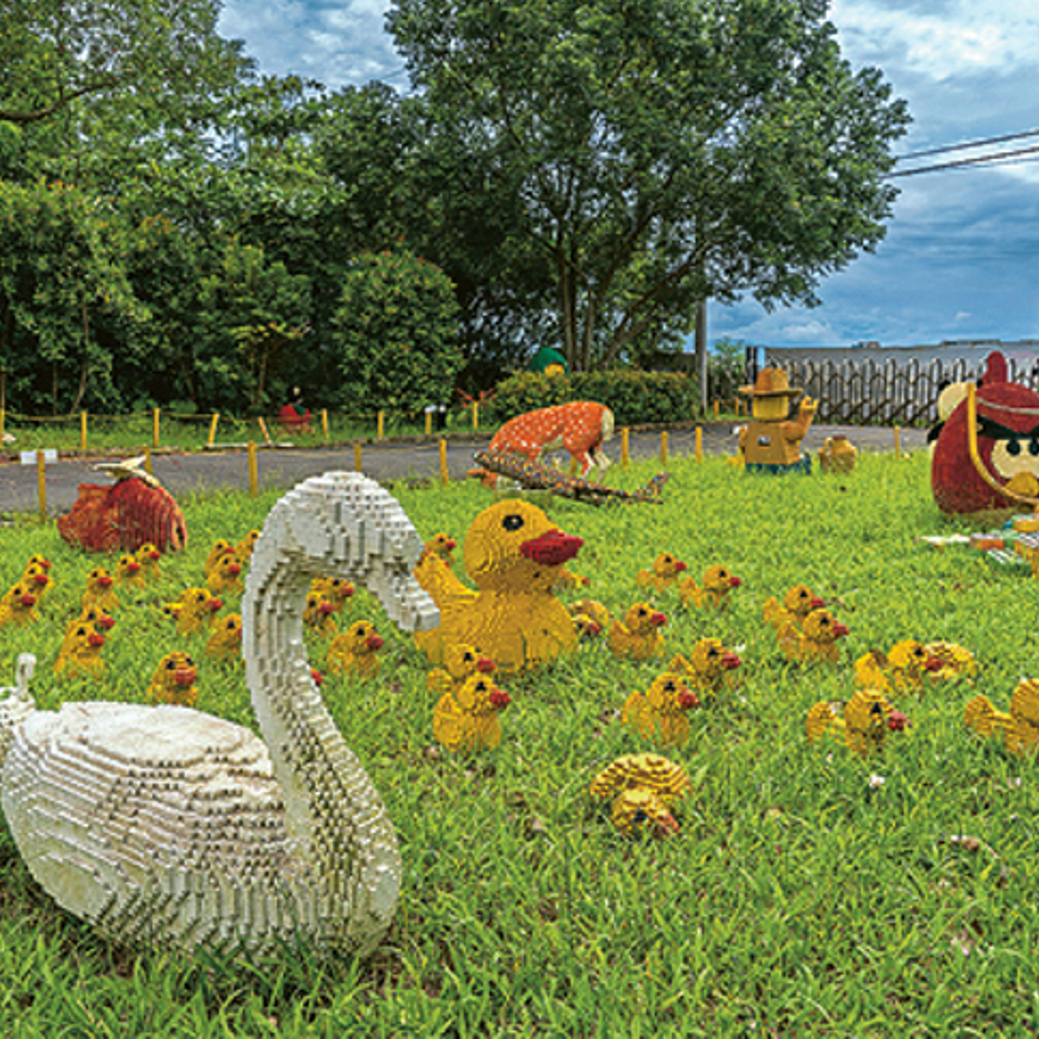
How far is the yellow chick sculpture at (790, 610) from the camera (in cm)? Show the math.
Endpoints: (766, 623), (818, 596)
Real size ≈ 26.5 cm
Apparent size = √((818 − 766)² + (623 − 596)²) = 59 px
Focal length ≈ 880 px
Distance from the camera = focal length × real size / apparent size = 880 × 26.5 / 59 = 395.3 cm
